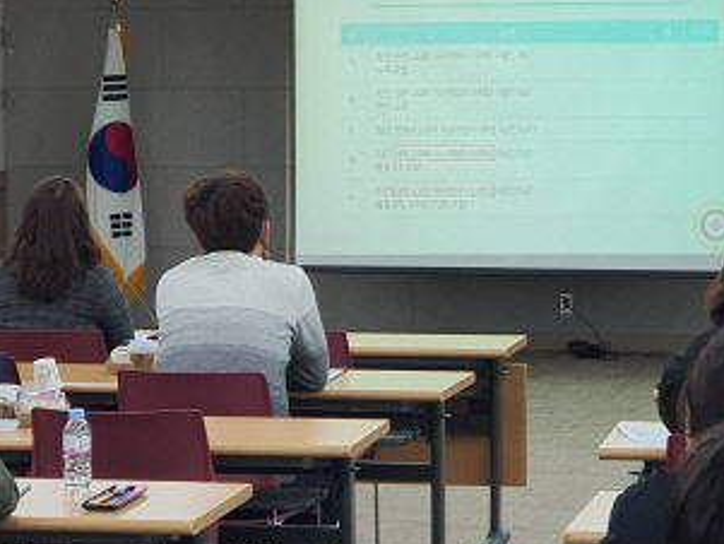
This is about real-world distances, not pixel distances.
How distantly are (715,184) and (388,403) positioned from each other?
17.4ft

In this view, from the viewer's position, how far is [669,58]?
11.6 metres

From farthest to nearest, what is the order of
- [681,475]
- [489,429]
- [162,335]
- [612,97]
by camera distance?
[612,97] → [489,429] → [162,335] → [681,475]

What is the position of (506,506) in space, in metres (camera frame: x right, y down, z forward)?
(0.58, 0.94, 8.55)

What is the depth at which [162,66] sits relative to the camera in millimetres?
13041

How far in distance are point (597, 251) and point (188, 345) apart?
19.8 ft

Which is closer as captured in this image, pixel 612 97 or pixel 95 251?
pixel 95 251

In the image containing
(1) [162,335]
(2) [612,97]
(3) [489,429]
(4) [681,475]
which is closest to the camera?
(4) [681,475]

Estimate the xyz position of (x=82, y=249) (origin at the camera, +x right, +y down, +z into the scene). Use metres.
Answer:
(-0.92, -0.08, 6.89)

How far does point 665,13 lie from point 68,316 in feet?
18.3

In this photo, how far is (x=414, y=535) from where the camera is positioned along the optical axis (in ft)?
26.2

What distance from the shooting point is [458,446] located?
24.4ft

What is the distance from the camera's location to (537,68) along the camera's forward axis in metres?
11.8

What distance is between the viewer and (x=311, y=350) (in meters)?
6.16

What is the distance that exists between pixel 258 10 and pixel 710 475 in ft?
36.6

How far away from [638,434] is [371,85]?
664 cm

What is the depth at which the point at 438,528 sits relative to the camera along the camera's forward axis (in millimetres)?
6662

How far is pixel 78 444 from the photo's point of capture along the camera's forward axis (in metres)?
4.68

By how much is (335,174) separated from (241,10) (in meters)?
1.54

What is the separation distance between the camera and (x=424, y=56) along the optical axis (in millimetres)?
11831

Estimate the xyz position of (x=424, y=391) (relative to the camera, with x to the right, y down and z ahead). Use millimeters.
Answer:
(185, 350, 6213)

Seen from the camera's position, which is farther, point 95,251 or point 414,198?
point 414,198

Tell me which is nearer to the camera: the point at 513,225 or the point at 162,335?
the point at 162,335
